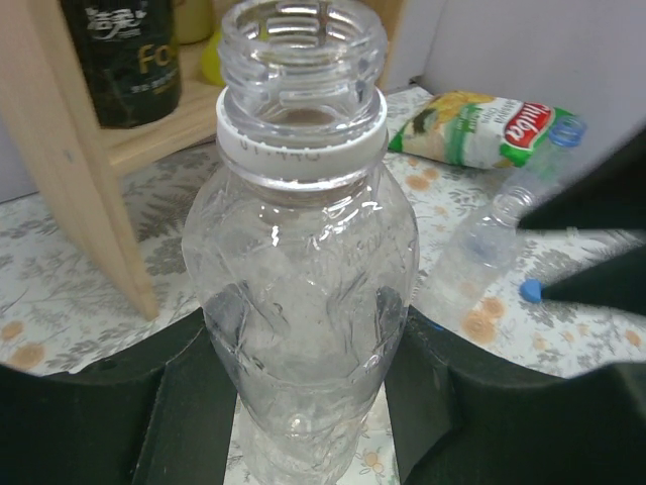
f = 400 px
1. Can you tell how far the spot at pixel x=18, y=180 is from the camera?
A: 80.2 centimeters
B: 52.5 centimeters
B: 52.5 centimeters
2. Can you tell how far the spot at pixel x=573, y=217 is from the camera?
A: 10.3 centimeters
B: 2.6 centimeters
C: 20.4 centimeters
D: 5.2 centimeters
C: 20.4 centimeters
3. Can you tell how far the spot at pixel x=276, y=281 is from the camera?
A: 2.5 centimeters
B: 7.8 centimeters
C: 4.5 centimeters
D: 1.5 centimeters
B: 7.8 centimeters
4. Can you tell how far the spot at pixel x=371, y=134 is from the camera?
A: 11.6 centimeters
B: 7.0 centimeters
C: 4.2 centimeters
B: 7.0 centimeters
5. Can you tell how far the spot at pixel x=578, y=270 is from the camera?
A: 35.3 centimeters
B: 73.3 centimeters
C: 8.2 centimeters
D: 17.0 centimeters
D: 17.0 centimeters
